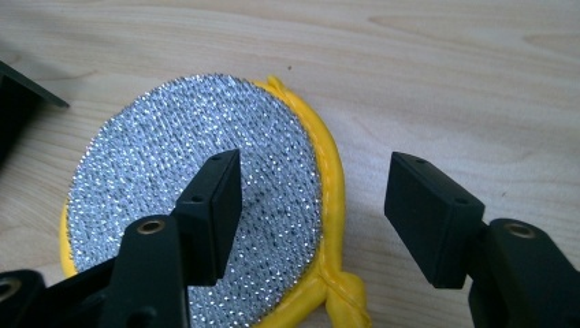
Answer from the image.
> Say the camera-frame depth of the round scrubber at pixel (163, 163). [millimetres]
approximately 124 millimetres
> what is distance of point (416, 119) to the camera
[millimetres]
approximately 141 millimetres
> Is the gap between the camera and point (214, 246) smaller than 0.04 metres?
no
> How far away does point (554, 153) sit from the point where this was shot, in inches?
approximately 5.0 inches
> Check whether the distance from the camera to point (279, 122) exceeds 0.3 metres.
no
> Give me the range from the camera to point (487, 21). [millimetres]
approximately 153 millimetres
